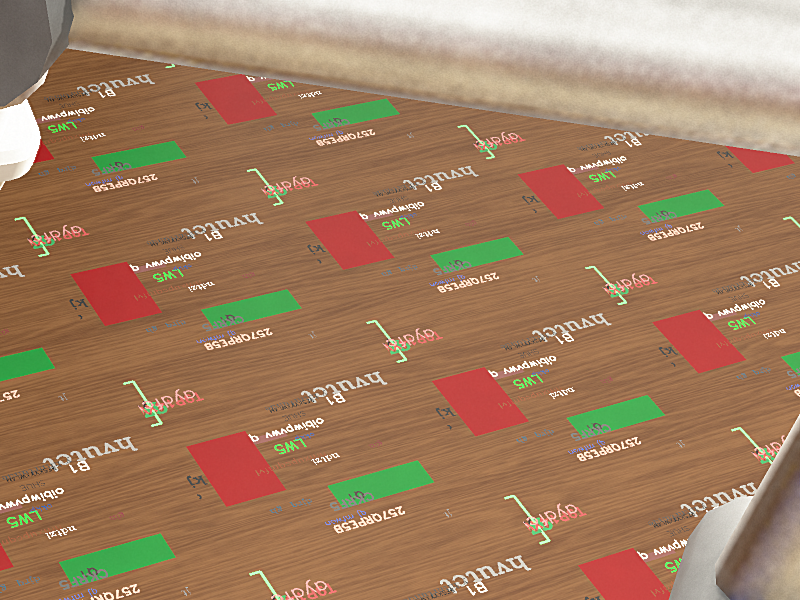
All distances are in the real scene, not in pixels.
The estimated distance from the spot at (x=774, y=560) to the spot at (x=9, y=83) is 43.1 centimetres.
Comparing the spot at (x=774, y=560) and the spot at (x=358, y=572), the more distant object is the spot at (x=358, y=572).
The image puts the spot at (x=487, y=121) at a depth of 293.3 centimetres.
